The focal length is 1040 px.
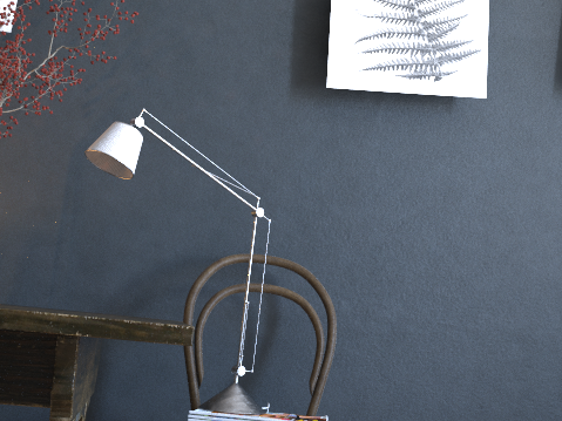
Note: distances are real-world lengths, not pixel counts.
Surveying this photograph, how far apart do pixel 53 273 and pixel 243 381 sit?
58cm

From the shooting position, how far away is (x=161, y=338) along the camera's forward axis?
1.63 meters

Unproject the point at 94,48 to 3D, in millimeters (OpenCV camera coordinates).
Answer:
(-511, -447, 2914)

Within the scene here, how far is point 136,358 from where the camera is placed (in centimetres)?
285

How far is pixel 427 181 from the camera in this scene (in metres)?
2.99

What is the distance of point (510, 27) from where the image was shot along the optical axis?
121 inches

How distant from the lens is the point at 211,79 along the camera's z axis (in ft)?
9.66

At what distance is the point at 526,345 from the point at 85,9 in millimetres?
1567

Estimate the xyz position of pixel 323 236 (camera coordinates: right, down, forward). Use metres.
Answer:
(0.12, 0.07, 2.94)

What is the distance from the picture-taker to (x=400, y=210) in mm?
2972

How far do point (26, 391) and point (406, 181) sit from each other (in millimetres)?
1444

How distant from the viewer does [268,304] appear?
2.90m

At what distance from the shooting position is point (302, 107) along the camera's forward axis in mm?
2967

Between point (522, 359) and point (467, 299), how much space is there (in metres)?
0.24

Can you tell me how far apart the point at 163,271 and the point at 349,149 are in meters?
0.62

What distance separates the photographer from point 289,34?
9.78ft

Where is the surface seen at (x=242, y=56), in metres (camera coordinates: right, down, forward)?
(-0.11, -0.44, 2.96)

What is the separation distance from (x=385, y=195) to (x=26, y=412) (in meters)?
1.12
